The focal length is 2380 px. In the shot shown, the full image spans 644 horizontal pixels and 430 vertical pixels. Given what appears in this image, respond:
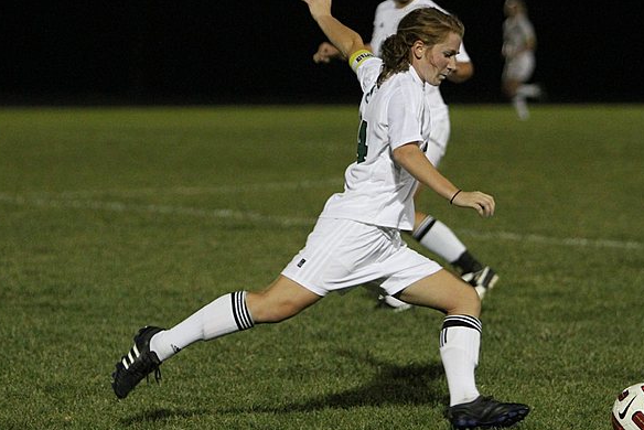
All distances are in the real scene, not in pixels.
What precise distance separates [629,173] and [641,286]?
14933mm

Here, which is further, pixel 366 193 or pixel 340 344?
pixel 340 344

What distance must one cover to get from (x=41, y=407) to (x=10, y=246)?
28.4 ft

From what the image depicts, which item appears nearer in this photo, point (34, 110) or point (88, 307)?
point (88, 307)

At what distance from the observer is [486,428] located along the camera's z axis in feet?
30.6

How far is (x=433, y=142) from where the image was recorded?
15.9 m

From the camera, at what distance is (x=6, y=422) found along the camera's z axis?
9664 mm

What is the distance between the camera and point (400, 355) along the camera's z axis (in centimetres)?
1216

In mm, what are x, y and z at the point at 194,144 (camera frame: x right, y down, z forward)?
(-2117, -1164, 39632)

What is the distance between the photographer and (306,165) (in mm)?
32687

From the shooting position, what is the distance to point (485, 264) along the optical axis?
17.6 m

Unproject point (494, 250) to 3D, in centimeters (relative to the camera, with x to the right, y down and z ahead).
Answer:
(135, 28, 1864)

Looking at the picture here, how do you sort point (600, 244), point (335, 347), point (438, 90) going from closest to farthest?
point (335, 347)
point (438, 90)
point (600, 244)

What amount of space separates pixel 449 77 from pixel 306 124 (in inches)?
1541

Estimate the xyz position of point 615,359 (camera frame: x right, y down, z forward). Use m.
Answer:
(1.47, 0.72, 11.90)

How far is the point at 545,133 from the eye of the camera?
148 ft

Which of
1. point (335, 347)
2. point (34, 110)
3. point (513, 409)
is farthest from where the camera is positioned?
point (34, 110)

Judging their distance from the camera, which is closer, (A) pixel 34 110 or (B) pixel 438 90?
(B) pixel 438 90

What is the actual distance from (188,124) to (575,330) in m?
37.5

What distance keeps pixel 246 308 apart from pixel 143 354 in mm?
458

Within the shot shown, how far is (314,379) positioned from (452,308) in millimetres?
1506

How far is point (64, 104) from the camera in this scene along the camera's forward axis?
66.7 metres

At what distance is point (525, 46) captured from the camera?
55.6 metres
